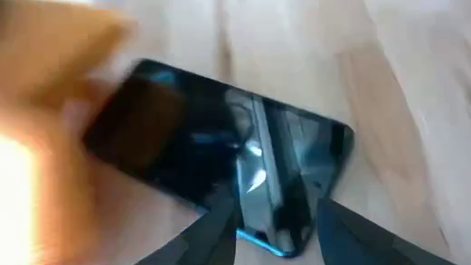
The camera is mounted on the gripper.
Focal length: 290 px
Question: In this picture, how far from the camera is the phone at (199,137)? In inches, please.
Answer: 7 in

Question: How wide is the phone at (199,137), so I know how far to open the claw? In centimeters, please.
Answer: 7 cm

